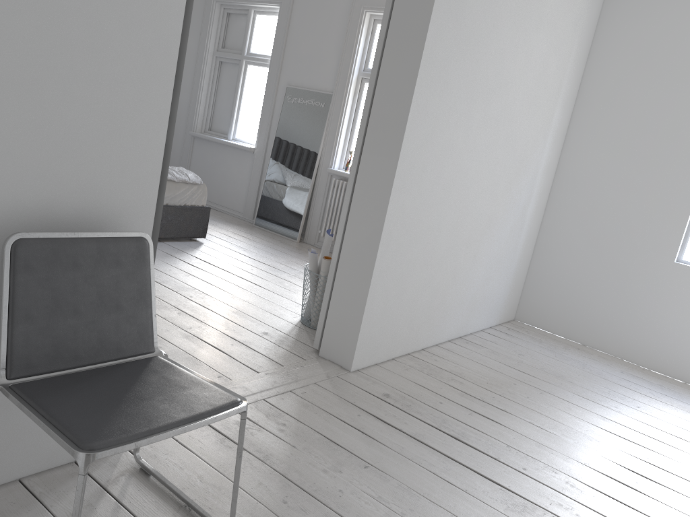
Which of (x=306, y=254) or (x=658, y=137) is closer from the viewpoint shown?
(x=658, y=137)

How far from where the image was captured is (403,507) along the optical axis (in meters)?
2.07

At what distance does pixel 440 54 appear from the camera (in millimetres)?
2932

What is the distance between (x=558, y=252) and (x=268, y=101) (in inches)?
138

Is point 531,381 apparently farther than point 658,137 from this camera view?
No

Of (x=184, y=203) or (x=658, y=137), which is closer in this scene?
(x=658, y=137)

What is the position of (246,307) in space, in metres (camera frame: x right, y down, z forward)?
(-0.63, 0.33, 3.81)

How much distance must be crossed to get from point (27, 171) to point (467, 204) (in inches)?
103

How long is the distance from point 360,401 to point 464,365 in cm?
103

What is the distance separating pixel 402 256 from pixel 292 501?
1.56m

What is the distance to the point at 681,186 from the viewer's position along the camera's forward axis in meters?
4.19

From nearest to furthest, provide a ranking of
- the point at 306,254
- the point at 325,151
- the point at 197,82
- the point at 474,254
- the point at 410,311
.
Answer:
the point at 410,311 → the point at 474,254 → the point at 306,254 → the point at 325,151 → the point at 197,82

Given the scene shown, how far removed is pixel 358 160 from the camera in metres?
3.07

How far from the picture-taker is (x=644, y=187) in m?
4.34

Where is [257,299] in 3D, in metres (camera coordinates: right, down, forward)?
(-0.59, 0.29, 4.03)

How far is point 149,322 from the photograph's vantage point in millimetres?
1787

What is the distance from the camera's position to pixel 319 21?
19.9 feet

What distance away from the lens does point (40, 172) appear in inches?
62.5

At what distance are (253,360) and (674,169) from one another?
3236mm

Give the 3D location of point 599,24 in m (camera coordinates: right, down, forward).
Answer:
(1.91, -1.74, 4.48)

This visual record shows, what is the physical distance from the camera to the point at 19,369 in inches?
58.7

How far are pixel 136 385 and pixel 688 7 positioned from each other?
439 centimetres

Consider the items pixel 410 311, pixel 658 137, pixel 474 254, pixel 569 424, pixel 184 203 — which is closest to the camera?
pixel 569 424
